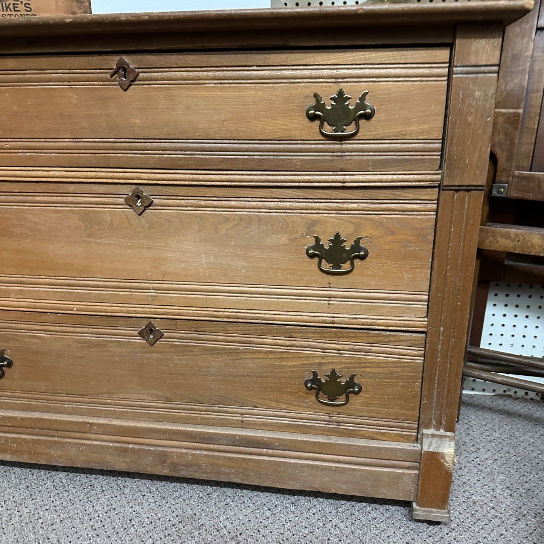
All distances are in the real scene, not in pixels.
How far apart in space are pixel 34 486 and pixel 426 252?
113 cm

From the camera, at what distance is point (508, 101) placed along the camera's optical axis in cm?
113

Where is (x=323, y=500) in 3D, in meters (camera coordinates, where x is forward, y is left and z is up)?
(1.05, -0.13, -0.57)

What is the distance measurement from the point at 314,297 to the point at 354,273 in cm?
10

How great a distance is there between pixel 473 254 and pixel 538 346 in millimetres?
867

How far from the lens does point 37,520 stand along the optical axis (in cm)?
100

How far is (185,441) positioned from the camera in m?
1.02

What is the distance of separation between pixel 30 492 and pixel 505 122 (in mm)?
1574

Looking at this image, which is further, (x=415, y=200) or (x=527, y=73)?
(x=527, y=73)

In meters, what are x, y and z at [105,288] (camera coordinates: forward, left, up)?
(0.96, 0.38, -0.04)

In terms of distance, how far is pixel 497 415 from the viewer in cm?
138

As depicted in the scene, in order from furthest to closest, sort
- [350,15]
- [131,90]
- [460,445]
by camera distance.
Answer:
[460,445]
[131,90]
[350,15]

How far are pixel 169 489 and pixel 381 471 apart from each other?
0.54 meters

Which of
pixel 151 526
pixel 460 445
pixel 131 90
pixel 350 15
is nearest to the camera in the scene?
pixel 350 15

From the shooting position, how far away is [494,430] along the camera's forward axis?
1.30m

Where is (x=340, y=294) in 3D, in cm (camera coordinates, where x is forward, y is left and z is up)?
(88, -14, -5)

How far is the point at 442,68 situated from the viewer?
0.75 meters

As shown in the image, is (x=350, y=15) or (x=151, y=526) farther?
(x=151, y=526)

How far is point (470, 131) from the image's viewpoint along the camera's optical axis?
76cm

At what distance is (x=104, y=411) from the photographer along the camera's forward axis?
1046mm

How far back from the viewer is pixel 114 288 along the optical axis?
3.13ft

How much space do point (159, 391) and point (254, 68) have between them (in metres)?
0.74

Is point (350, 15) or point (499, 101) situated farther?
point (499, 101)
